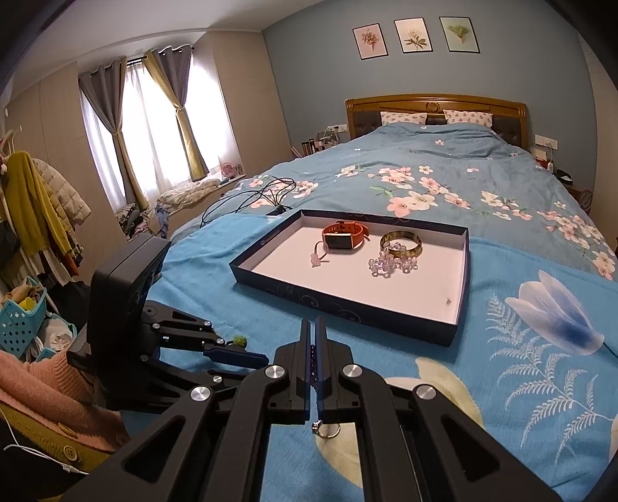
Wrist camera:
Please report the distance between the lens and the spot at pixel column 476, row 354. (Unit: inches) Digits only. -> 6.5
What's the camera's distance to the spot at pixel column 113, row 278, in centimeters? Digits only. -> 9.3
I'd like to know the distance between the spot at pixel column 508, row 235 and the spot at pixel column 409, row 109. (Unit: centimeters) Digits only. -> 189.4
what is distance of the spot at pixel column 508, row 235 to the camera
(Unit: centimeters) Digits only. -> 39.8
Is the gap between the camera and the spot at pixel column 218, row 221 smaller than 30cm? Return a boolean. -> false
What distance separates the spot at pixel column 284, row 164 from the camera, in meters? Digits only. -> 1.358
